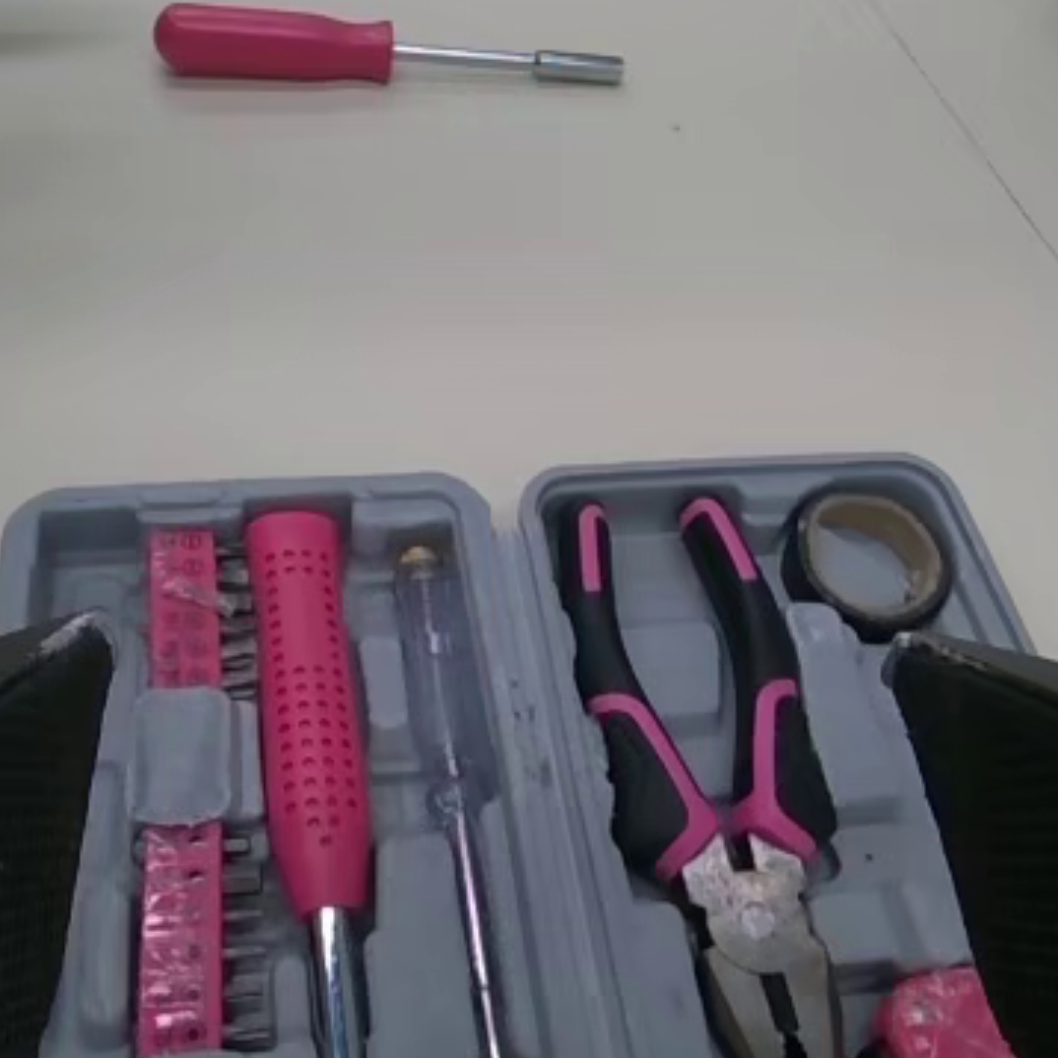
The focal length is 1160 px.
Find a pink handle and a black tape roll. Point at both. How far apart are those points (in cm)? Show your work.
Pink handle: at (205, 39), depth: about 41.3 cm
Black tape roll: at (882, 518), depth: about 30.6 cm
Offset across the image: about 26.8 cm
Depth offset = 41.3 - 30.6 = 10.7 cm
Total distance = sqrt(offset across the image^2 + depth offset^2) = sqrt(26.8^2 + 10.7^2) = 28.9 cm
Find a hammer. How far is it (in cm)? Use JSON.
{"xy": [311, 716], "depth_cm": 25.4}
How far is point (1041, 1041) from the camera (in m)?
0.079
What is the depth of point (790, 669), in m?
0.272
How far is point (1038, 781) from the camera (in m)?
0.079
